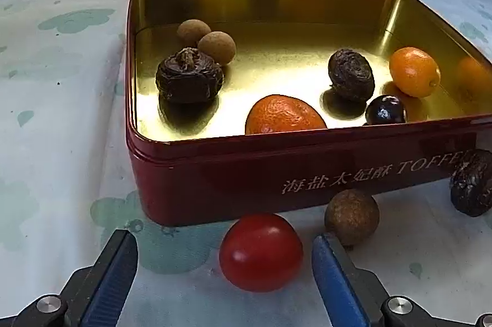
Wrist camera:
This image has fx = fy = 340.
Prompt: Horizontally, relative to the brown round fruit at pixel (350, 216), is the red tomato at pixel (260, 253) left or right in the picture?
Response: left

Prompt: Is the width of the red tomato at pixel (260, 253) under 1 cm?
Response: no

